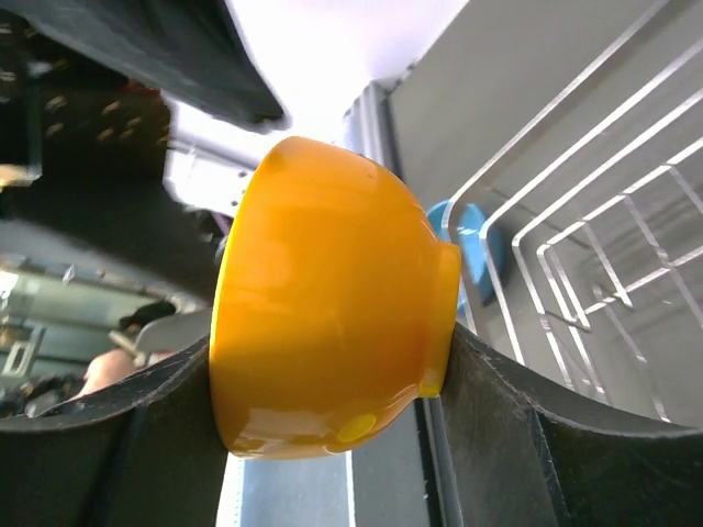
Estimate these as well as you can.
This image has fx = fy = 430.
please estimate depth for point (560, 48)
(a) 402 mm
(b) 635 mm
a
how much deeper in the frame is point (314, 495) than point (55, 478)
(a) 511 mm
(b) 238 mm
a
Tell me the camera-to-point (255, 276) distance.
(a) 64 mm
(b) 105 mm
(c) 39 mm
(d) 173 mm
b
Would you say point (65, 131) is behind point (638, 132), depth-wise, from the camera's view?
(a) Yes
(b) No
b
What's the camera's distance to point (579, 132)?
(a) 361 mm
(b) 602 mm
a
